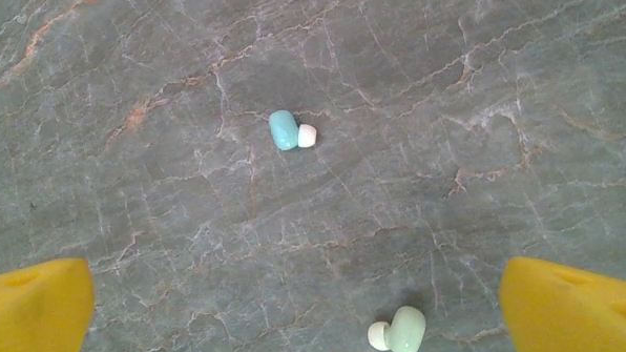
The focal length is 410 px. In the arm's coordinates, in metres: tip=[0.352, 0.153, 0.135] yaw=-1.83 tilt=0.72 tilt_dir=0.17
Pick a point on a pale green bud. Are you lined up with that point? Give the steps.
Pale green bud: pixel (400, 334)
Spot straight below the gripper: (376, 235)
Gap right in the image ≈ 0.011 m
Gap up in the image ≈ -0.042 m
Image right, in the arm's axes = (cos(yaw), sin(yaw)) = (cos(-1.83), sin(-1.83)) = (-0.256, -0.967)
Image up, in the arm's axes = (-sin(yaw), cos(yaw)) = (0.967, -0.256)
Move = gap right × image right + gap up × image up = 0.011 × (-0.256, -0.967) + (-0.042) × (0.967, -0.256) = (-0.043, 0.000) m
Goal = tip + move = (0.352, 0.153) + (-0.043, 0.000) = (0.309, 0.153) m
Distance to move = √((-0.043)² + 0.000²) = 0.043 m
Lined up (within 0.02 m)? 0.043 ≥ 0.02, so no
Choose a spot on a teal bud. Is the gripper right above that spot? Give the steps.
Teal bud: pixel (290, 129)
Spot straight below the gripper: (376, 235)
Gap right in the image ≈ -0.040 m
Gap up in the image ≈ 0.054 m
Image right, in the arm's axes = (cos(yaw), sin(yaw)) = (cos(-1.83), sin(-1.83)) = (-0.256, -0.967)
Image up, in the arm's axes = (-sin(yaw), cos(yaw)) = (0.967, -0.256)
Move = gap right × image right + gap up × image up = -0.040 × (-0.256, -0.967) + 0.054 × (0.967, -0.256) = (0.062, 0.025) m
Goal = tip + move = (0.352, 0.153) + (0.062, 0.025) = (0.414, 0.178) m
Distance to move = √(0.062² + 0.025²) = 0.067 m
Lined up (within 0.02 m)? 0.067 ≥ 0.02, so no
